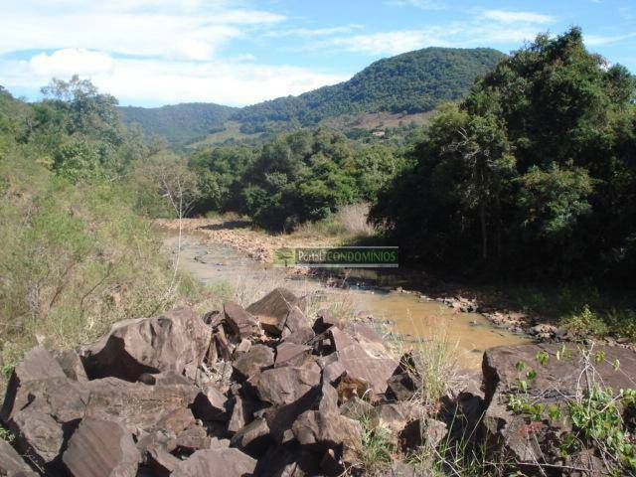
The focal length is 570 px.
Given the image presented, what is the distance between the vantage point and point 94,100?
35406 mm

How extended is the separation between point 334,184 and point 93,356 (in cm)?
2159

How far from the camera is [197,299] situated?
7855 mm

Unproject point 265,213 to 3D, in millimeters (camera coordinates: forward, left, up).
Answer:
(30484, 2797, 1359)

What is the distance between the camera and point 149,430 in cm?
406

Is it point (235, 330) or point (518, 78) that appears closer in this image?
point (235, 330)

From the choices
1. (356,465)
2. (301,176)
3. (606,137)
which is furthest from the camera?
(301,176)

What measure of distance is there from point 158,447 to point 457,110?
13.2 m

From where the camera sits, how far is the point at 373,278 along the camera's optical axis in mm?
17266

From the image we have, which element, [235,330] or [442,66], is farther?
[442,66]

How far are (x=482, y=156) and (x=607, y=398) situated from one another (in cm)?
1178

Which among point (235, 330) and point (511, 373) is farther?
point (235, 330)

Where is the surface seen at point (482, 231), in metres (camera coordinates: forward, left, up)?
(15.70, -4.54, 0.21)

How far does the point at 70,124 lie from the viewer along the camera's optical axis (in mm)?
32844

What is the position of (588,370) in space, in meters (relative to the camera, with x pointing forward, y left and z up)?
(3.29, -1.57, -0.76)

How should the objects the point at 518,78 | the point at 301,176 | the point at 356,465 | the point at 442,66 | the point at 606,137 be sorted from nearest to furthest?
the point at 356,465 < the point at 606,137 < the point at 518,78 < the point at 301,176 < the point at 442,66

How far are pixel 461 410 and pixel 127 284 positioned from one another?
5443mm

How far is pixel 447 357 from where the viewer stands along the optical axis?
4328 mm

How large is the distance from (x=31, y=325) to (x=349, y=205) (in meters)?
19.7

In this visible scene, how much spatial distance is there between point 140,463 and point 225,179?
113ft

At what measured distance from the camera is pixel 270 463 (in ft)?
11.3

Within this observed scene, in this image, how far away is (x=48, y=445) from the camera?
12.6 feet

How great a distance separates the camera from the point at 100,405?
4.08 meters
